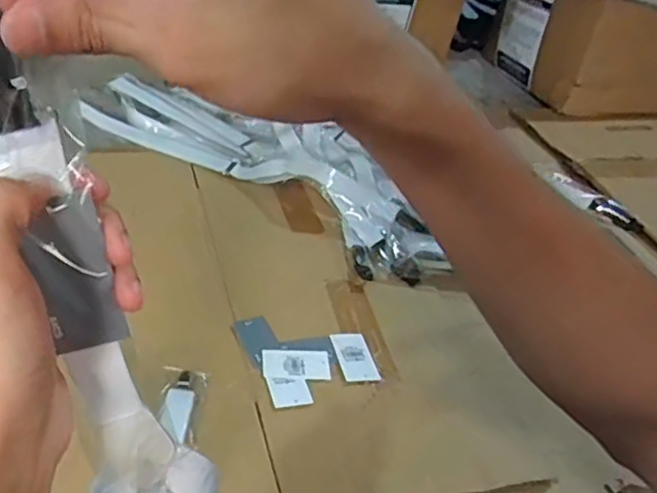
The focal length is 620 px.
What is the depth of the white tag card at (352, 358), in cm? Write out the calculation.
Edge pixels: (345, 333), (365, 382)
True size ≈ 5.9 cm
Size in the image = √((365 - 345)² + (382 - 333)²) = 53 px
Distance from the camera = focal length × true size / size in the image = 620 × 5.9 / 53 = 69.0 cm
